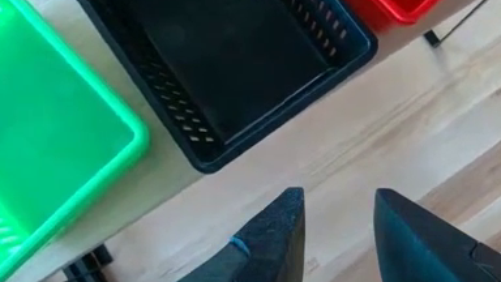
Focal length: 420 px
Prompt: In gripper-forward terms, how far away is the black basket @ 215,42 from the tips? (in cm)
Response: about 18.5 centimeters

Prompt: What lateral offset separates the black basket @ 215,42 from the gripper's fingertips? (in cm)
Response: 7.2 centimeters to the left

